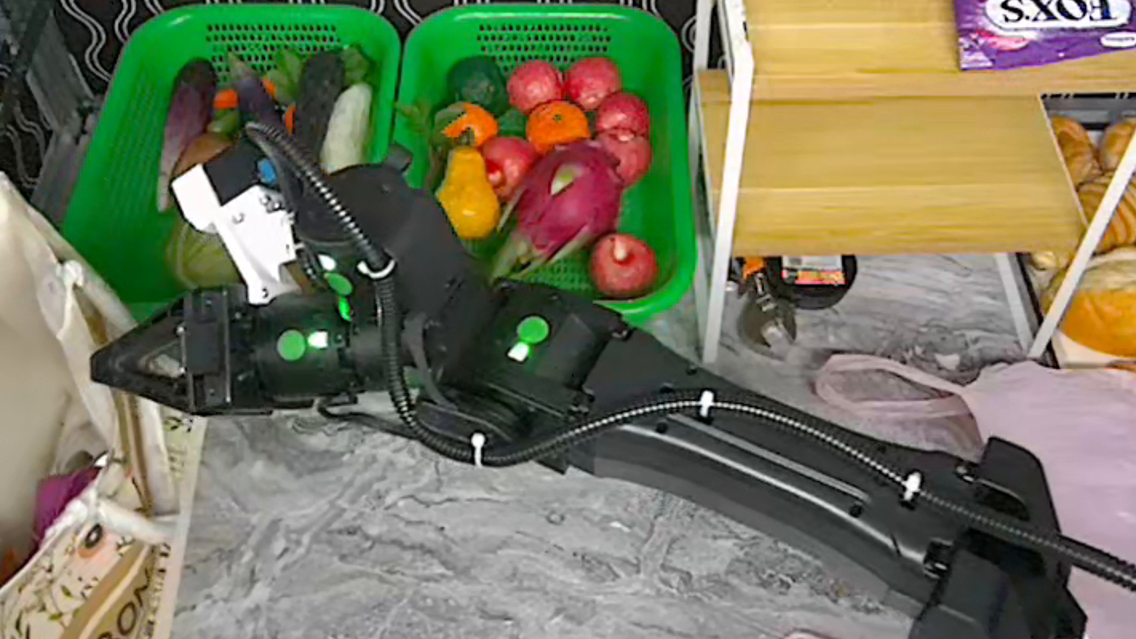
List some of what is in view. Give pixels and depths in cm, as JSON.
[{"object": "red apple front", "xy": [620, 265], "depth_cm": 103.5}, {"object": "pink dragon fruit", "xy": [571, 192], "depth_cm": 105.5}, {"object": "white wooden two-tier shelf", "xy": [828, 85], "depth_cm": 78.3}, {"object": "orange tangerine", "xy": [555, 123], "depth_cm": 113.5}]
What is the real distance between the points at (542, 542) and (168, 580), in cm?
28.7
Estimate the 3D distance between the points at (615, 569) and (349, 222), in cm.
49.2
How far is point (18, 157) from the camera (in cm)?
118.4
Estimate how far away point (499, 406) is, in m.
0.565
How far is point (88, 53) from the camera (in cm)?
122.8
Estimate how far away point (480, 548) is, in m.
0.932
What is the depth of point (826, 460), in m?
0.529
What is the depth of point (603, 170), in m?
1.067
